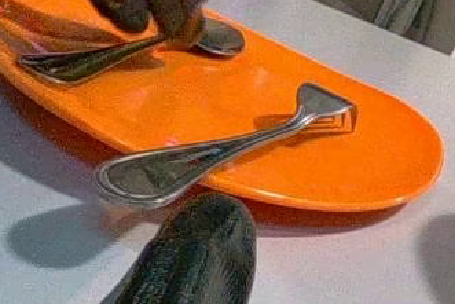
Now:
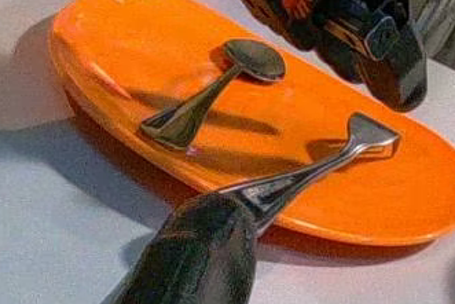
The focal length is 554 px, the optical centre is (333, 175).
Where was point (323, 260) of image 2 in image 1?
[281, 228]
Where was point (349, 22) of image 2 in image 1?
moved
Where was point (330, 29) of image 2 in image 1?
moved
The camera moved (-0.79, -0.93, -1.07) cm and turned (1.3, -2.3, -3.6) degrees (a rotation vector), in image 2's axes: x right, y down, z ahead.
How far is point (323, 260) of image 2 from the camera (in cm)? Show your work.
Match in image 1: (281, 228)
Lens distortion: small
With the camera's turn undone = (281, 228) rotated by (-1.3, 2.3, 3.6) degrees = (300, 238)
Parallax in x = 300 - 323 = -23 px
Pixels from centre = 300 - 333 = -33 px
Depth = (focal length * move right - pixels from centre * move ahead) / parallax = (554 * (-0.79) - (-33) * (-1.07)) / (-23) = (-437.66 - 35.31) / (-23) = -472.97 / (-23) = 20.6 cm
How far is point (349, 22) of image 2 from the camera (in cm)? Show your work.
Match in image 1: it moved, so can't triangulate
Depth ~ 18.6 cm
